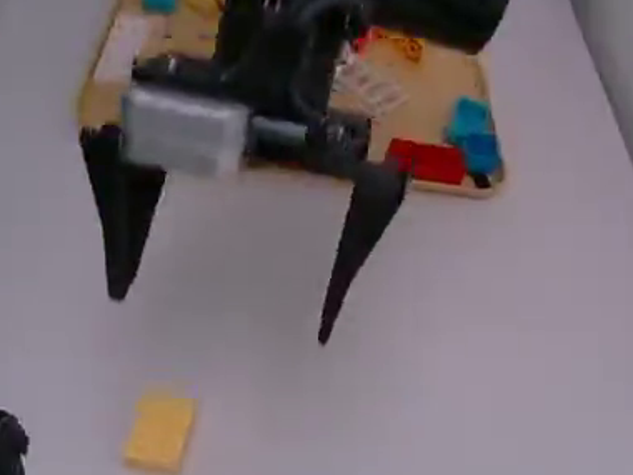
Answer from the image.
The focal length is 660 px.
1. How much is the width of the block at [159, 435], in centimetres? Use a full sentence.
The breadth of the block at [159, 435] is about 3.3 centimetres.
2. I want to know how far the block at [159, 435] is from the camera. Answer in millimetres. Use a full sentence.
Looking through the camera, the block at [159, 435] is about 382 millimetres away.
